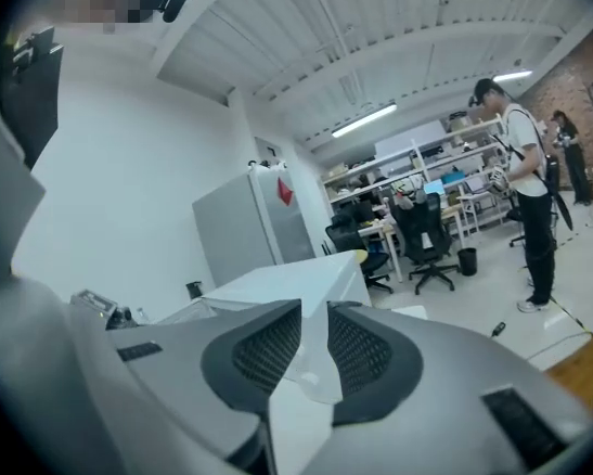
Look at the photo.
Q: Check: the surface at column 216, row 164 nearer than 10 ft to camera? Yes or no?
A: Yes
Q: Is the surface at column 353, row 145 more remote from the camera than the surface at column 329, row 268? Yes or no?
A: Yes
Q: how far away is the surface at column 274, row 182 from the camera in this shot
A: 3.1 ft
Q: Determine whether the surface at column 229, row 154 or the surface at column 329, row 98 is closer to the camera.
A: The surface at column 229, row 154
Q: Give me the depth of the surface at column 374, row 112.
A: 6.5 ft
